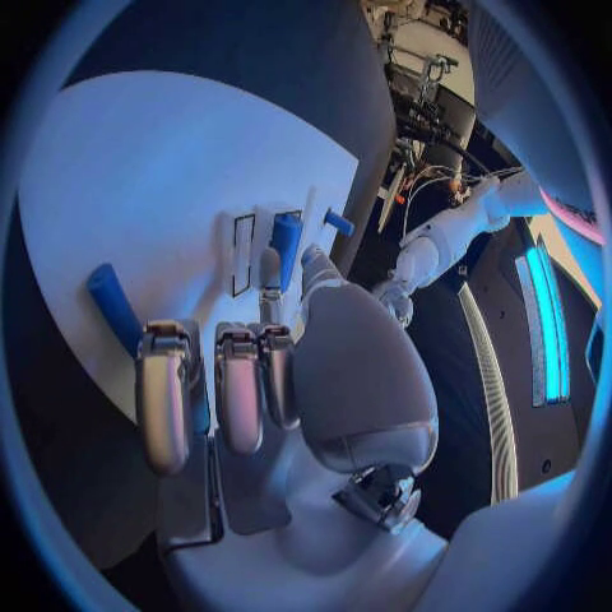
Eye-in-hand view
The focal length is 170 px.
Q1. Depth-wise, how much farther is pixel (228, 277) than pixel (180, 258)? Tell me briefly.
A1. About 4.1cm.

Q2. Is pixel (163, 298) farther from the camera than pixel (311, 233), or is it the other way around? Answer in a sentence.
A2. Pixel (311, 233), it's more distant.

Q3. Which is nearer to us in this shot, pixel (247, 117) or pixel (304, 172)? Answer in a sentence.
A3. Pixel (247, 117) is in front.

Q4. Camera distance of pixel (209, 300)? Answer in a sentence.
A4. I'd say 12.9cm.

